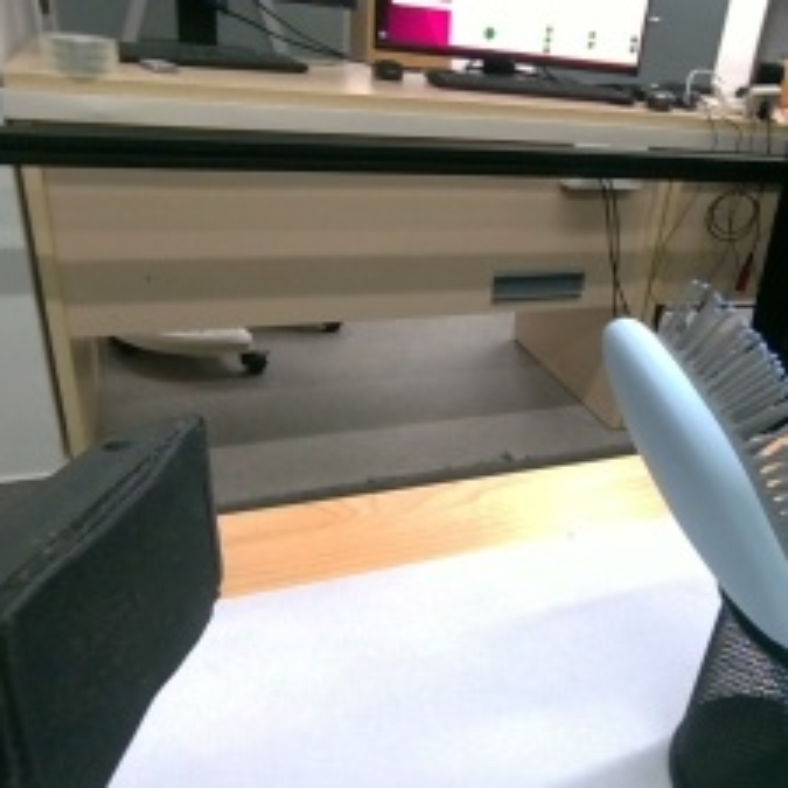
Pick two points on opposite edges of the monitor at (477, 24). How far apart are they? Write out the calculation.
Real size: about 60.9 cm
Edges: (376, 24), (646, 24)
Size in the image = 646 - 376 = 270 px
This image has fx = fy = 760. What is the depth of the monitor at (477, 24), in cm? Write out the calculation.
Depth = focal length * real size / size in the image = 760 * 60.9 / 270 = 171.4 cm
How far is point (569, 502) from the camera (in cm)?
50.4
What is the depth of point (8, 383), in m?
1.238
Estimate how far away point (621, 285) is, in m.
1.681
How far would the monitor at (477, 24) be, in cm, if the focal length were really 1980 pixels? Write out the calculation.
Depth = focal length * real size / size in the image = 1980 * 60.9 / 270 = 446.6 cm
